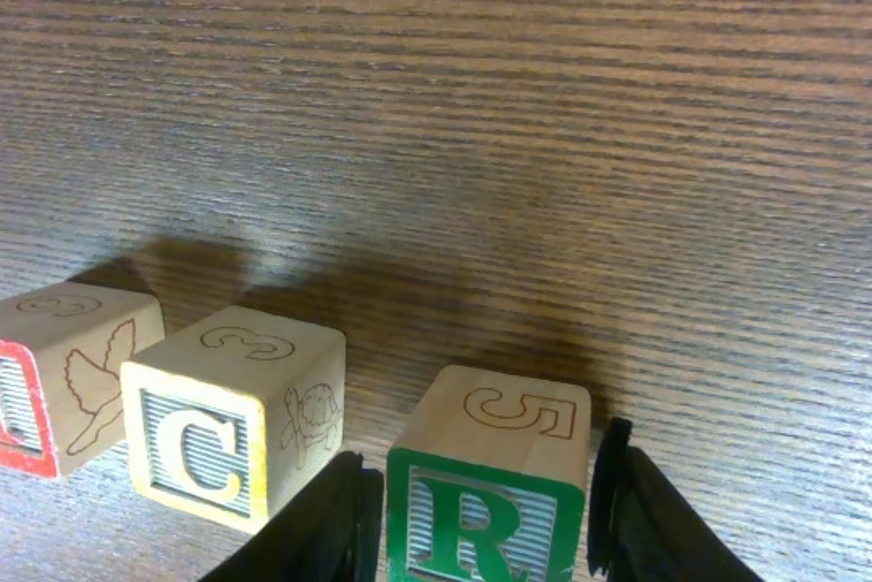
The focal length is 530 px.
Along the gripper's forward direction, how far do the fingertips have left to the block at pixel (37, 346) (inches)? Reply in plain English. Moving straight along its axis, the tool tip reaches the level of the block at pixel (37, 346) after 0.5 in.
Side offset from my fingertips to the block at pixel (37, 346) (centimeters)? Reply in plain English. In the left-right direction, the block at pixel (37, 346) is displaced from the claw by 7.8 cm left.
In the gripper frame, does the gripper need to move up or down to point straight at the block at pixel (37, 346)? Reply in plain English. To aim directly at the block at pixel (37, 346), the end effector must shift, in its own frame, up.
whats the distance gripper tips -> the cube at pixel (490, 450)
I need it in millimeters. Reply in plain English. The cube at pixel (490, 450) lies roughly 17 mm from the fingertips.
